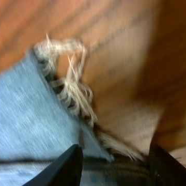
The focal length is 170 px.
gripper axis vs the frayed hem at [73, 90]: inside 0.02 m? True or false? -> False.
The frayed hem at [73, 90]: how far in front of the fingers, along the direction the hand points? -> 0.009 m.
